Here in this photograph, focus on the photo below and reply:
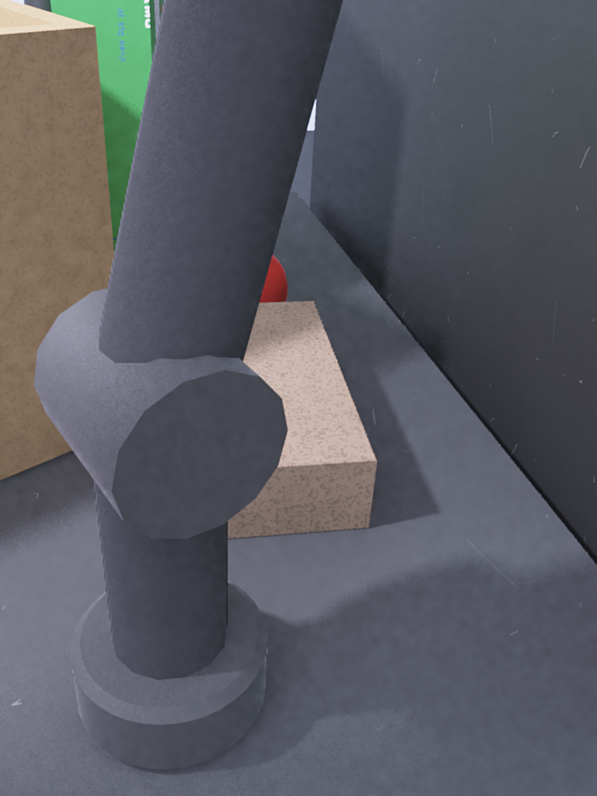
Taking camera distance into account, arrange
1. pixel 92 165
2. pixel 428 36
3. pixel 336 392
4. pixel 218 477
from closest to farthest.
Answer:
pixel 218 477
pixel 92 165
pixel 336 392
pixel 428 36

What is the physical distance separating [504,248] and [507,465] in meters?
0.133

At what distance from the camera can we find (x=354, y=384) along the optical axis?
54.3cm

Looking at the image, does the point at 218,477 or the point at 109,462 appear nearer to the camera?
the point at 109,462

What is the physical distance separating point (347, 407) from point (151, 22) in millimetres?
249

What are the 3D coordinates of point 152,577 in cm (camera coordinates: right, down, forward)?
(-4.8, 5.9, 27.0)

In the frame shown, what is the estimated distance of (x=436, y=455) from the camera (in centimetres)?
48.1

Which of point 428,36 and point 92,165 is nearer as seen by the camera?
point 92,165

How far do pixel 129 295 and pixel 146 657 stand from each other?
14.0cm

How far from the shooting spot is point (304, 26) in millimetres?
199

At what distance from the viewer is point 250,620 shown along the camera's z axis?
0.325m

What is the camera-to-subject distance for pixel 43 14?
385mm

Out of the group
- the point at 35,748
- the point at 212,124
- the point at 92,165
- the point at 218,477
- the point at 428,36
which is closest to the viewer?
the point at 212,124

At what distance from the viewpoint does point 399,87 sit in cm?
62.3

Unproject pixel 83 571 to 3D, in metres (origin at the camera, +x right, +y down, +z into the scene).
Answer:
(-0.103, 0.083, 0.390)

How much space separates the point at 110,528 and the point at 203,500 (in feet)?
0.130

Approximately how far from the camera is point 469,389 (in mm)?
566

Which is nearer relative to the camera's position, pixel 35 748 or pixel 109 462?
pixel 109 462

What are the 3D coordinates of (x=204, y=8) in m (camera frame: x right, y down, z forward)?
(-0.022, -0.094, 0.196)

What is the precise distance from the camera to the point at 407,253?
25.29 inches

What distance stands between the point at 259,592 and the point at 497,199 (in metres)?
0.282

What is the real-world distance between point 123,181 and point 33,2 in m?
0.177

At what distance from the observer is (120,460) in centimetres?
22.1
